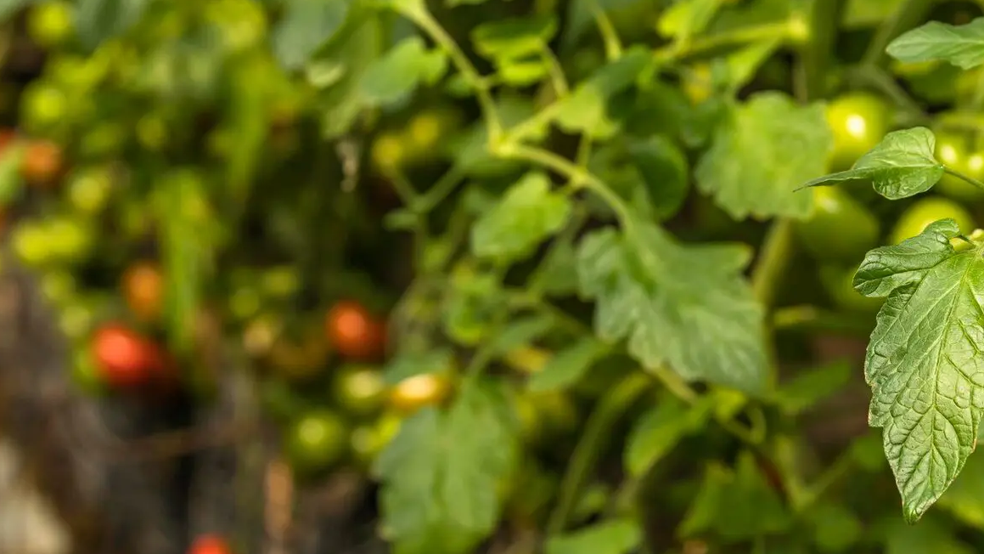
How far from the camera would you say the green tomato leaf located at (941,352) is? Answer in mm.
It's roughly 418 millimeters from the lens.
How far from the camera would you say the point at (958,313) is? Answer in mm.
It's roughly 419 millimeters from the lens.
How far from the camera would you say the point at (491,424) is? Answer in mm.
It's roughly 648 millimeters from the lens.
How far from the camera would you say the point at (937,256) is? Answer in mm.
It's roughly 426 millimeters from the lens.
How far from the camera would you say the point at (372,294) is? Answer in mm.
It's roughly 905 millimeters from the lens.
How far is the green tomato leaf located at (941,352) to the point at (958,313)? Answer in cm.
It's about 1.1 centimeters.
